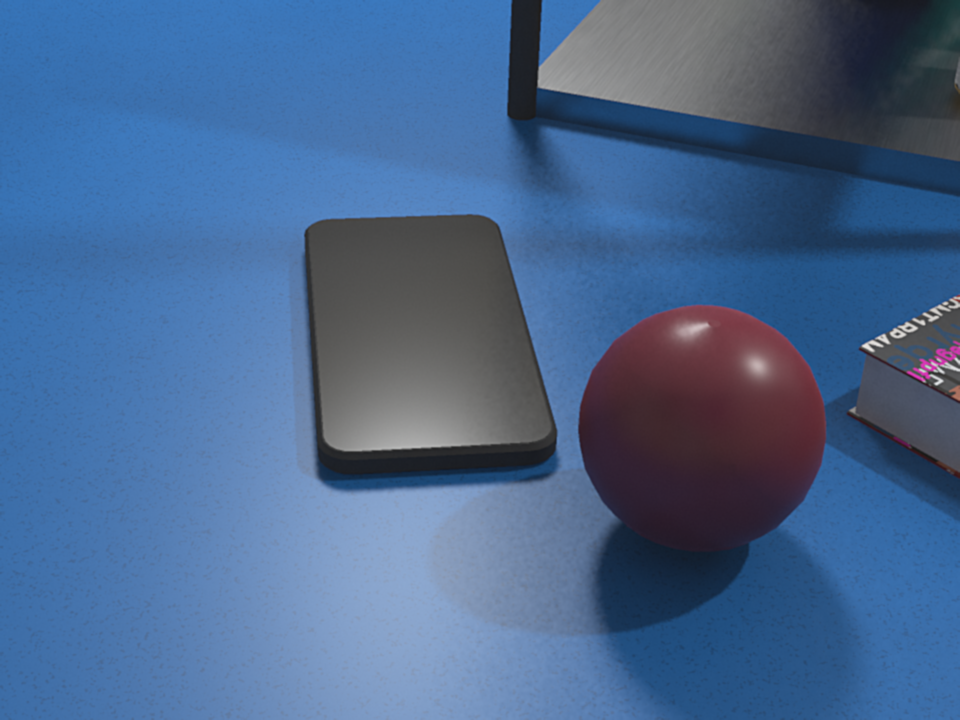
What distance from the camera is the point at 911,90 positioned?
0.677 meters

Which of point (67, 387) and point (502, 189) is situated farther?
point (502, 189)

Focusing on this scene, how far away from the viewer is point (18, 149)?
635mm

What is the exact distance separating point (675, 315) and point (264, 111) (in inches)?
12.26

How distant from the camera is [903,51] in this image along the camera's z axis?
71.5cm

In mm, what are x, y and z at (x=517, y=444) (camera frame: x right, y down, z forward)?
(11, 25, 459)

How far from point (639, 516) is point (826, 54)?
0.369 metres

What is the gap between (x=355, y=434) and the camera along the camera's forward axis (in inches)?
18.15

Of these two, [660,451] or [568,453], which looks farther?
[568,453]

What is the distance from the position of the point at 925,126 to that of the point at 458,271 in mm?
227

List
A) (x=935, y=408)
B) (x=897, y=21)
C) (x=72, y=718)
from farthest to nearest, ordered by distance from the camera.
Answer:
(x=897, y=21) → (x=935, y=408) → (x=72, y=718)

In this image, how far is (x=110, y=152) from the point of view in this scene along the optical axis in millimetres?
635

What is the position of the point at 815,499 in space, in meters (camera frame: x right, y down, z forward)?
(0.098, 0.041, 0.454)

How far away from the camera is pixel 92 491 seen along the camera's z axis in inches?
17.64

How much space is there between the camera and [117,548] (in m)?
0.427

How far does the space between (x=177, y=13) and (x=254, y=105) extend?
119 millimetres

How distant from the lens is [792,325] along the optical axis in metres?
0.536
